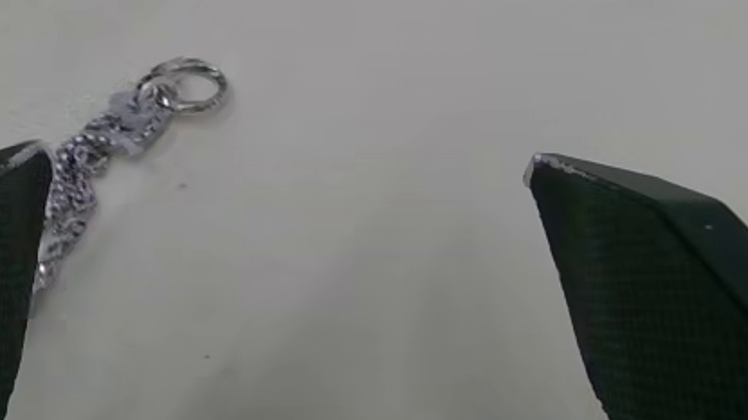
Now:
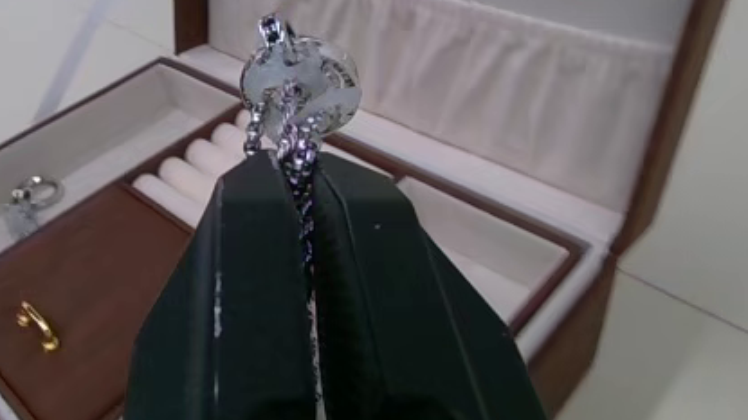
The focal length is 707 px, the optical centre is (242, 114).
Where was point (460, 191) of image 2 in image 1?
out of view
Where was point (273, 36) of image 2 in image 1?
moved
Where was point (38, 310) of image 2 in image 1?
out of view
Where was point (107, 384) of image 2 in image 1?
out of view
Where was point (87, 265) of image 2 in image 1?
out of view
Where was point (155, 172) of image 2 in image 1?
out of view
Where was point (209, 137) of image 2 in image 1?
out of view
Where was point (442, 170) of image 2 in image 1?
out of view
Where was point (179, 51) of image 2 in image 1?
out of view
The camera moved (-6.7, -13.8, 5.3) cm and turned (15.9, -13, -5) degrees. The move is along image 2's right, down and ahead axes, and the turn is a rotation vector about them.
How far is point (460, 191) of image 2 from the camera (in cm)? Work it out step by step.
In image 1: out of view, so can't triangulate
Depth ≈ 24.6 cm
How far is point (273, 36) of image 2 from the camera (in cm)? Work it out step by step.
In image 1: it moved, so can't triangulate
Depth ≈ 12.6 cm
